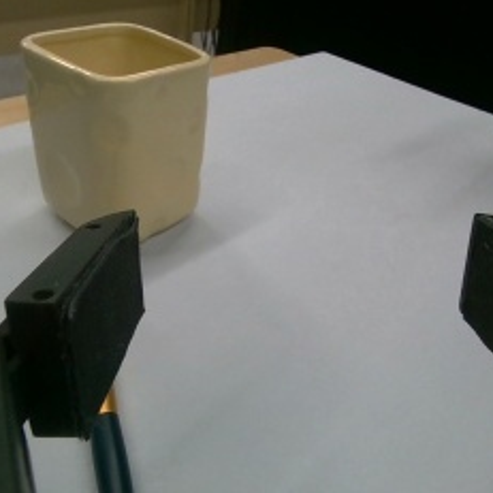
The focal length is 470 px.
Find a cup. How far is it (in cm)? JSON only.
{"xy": [97, 112], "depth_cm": 22.9}
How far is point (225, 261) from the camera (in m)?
0.300
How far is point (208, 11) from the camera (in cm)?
196.5
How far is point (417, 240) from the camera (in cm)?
34.8
